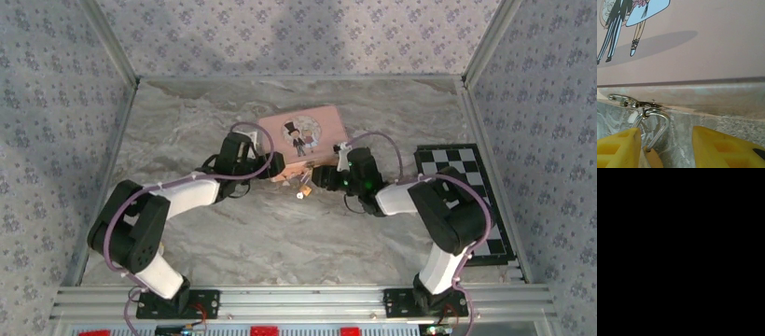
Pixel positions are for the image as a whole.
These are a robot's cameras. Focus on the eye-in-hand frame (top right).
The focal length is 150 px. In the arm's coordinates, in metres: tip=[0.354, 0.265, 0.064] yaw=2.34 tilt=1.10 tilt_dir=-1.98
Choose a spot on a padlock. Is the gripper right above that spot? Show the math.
Padlock: pixel (652, 158)
Where the gripper would land: (698, 140)
Error right in the picture ~ -0.049 m
Error up in the picture ~ -0.014 m
Picture right, in the arm's axes = (cos(yaw), sin(yaw)) = (cos(2.34), sin(2.34)) = (-0.696, 0.718)
Picture up, in the arm's axes = (-sin(yaw), cos(yaw)) = (-0.718, -0.696)
Move = error right * picture right + error up * picture up = -0.049 * (-0.696, 0.718) + (-0.014) * (-0.718, -0.696) = (0.044, -0.025) m
Goal = tip + move = (0.354, 0.265) + (0.044, -0.025) = (0.398, 0.240) m
Length of the move = sqrt(0.044**2 + (-0.025)**2) = 0.051 m
Lined up (within 0.02 m)? 0.051 >= 0.02, so no
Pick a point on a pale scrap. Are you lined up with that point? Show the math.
Pale scrap: pixel (634, 118)
Where the gripper would land: (698, 140)
Error right in the picture ~ -0.083 m
Error up in the picture ~ 0.031 m
Picture right, in the arm's axes = (cos(yaw), sin(yaw)) = (cos(2.34), sin(2.34)) = (-0.696, 0.718)
Picture up, in the arm's axes = (-sin(yaw), cos(yaw)) = (-0.718, -0.696)
Move = error right * picture right + error up * picture up = -0.083 * (-0.696, 0.718) + 0.031 * (-0.718, -0.696) = (0.036, -0.081) m
Goal = tip + move = (0.354, 0.265) + (0.036, -0.081) = (0.390, 0.184) m
Length of the move = sqrt(0.036**2 + (-0.081)**2) = 0.089 m
Lined up (within 0.02 m)? 0.089 >= 0.02, so no
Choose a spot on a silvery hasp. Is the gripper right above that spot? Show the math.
Silvery hasp: pixel (625, 100)
Where the gripper would land: (698, 140)
Error right in the picture ~ -0.012 m
Error up in the picture ~ 0.017 m
Picture right, in the arm's axes = (cos(yaw), sin(yaw)) = (cos(2.34), sin(2.34)) = (-0.696, 0.718)
Picture up, in the arm's axes = (-sin(yaw), cos(yaw)) = (-0.718, -0.696)
Move = error right * picture right + error up * picture up = -0.012 * (-0.696, 0.718) + 0.017 * (-0.718, -0.696) = (-0.004, -0.020) m
Goal = tip + move = (0.354, 0.265) + (-0.004, -0.020) = (0.350, 0.245) m
Length of the move = sqrt((-0.004)**2 + (-0.020)**2) = 0.02040 m
Lined up (within 0.02 m)? 0.02040 >= 0.02, so no
